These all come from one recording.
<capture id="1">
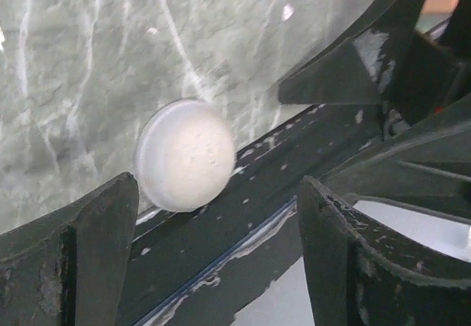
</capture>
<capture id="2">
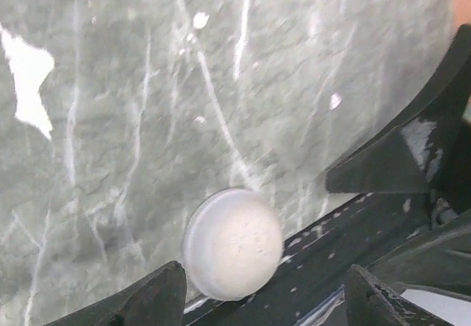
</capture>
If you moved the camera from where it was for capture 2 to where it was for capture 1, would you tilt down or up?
Down
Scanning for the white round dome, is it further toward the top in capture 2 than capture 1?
No
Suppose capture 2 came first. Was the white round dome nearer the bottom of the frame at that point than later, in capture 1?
Yes
